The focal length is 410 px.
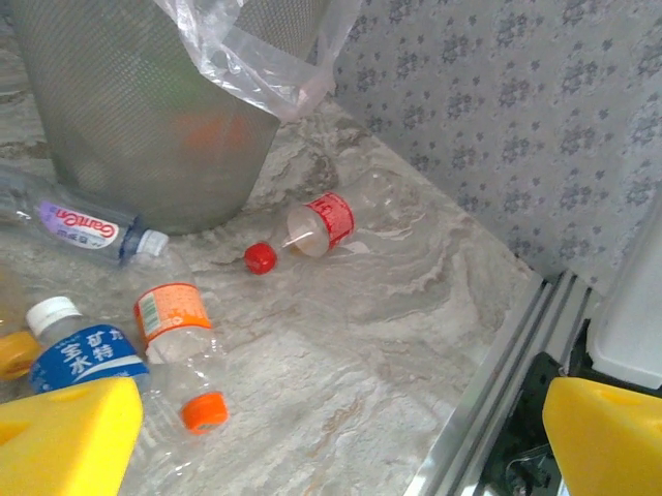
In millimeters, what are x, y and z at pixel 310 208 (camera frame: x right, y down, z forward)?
(-27, -43, 436)

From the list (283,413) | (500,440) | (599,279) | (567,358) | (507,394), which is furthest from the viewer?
(599,279)

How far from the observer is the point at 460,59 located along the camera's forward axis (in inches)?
24.95

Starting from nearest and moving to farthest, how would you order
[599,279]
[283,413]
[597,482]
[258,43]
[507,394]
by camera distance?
[597,482], [258,43], [283,413], [507,394], [599,279]

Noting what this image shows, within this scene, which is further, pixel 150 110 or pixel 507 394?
pixel 507 394

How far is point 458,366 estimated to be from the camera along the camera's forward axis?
45.8 cm

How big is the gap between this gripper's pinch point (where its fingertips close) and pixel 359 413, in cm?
31.1

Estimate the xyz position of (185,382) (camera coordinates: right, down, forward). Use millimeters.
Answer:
(-109, 97, 292)

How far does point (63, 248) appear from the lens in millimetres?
354

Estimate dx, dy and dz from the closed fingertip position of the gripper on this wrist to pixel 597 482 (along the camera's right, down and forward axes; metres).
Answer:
(0.048, 0.009, -0.017)

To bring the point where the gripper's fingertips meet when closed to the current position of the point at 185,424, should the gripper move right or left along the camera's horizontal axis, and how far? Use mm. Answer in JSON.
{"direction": "left", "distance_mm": 108}

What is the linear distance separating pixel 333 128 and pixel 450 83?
0.20 metres

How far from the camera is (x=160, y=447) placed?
303 millimetres

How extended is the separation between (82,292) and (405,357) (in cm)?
32.0

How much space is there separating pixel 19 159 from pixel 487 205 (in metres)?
0.66

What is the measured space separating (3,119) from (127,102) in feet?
0.81

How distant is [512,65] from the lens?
1.949 feet

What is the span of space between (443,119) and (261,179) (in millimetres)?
353

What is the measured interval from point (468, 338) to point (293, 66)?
368 millimetres

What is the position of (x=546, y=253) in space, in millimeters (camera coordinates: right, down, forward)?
(356, 9, 683)

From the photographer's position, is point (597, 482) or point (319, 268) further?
point (319, 268)

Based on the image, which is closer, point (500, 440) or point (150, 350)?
point (150, 350)

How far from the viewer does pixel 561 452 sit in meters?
0.09

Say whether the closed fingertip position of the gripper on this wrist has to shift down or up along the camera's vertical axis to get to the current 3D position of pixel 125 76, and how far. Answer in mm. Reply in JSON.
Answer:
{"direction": "up", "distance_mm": 154}

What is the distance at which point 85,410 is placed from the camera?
7.5 cm

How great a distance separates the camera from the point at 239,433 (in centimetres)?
33.0

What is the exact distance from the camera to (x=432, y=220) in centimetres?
61.0
